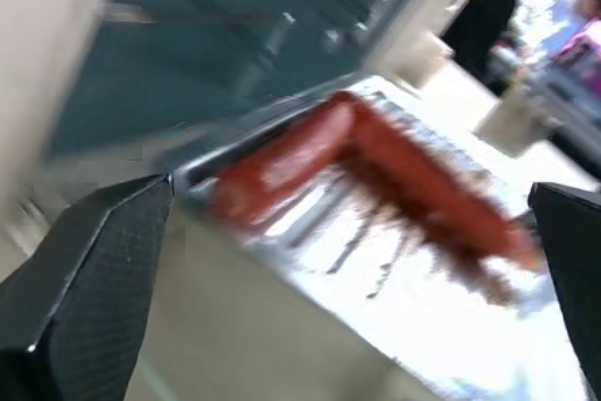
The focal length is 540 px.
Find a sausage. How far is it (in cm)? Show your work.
Pixel: (268, 177)
Opposite edges: (272, 142), (304, 184)
Span in pixels = √((304 - 272)² + (184 - 142)²) = 53 px
Real span ≈ 2.1 cm
Depth = focal length · real span / span in pixels = 540 · 2.1 / 53 = 21.4 cm
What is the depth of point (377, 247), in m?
0.227
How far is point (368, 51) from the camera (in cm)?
41.9
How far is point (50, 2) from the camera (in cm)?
12.1
